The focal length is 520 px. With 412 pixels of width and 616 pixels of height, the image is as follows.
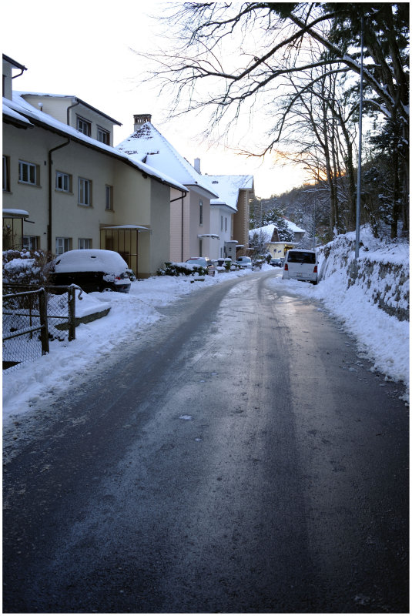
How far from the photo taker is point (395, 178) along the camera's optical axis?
18203mm

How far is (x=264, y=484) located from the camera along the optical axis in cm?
403

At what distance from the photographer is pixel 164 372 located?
24.9ft

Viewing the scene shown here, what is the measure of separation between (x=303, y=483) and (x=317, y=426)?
4.33 feet

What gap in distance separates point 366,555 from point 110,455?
2316 mm

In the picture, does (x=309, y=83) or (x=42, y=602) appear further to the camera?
(x=309, y=83)

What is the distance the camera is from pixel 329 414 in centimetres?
570

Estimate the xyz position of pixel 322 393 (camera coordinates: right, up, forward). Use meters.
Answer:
(1.45, -1.06, 6.52)

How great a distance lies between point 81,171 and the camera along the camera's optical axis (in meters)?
22.3

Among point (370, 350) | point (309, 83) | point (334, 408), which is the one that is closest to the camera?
point (334, 408)

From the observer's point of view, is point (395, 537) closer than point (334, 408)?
Yes

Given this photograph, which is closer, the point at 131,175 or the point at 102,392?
the point at 102,392

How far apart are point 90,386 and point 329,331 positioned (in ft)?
20.1

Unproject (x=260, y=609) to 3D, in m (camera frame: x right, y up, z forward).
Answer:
(0.28, -1.54, 2.66)

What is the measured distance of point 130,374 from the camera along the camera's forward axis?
292 inches

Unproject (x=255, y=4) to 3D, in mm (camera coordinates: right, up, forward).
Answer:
(870, 5360, 9211)

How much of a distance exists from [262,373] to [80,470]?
3712 mm

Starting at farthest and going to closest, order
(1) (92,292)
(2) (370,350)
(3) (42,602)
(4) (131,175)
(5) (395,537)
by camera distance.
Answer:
(4) (131,175)
(1) (92,292)
(2) (370,350)
(5) (395,537)
(3) (42,602)

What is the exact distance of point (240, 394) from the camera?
6457 mm

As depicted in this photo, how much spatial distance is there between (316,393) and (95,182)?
64.8 ft

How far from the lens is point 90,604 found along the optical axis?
269 cm

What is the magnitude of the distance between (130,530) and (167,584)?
0.60m

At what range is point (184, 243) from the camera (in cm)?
3822
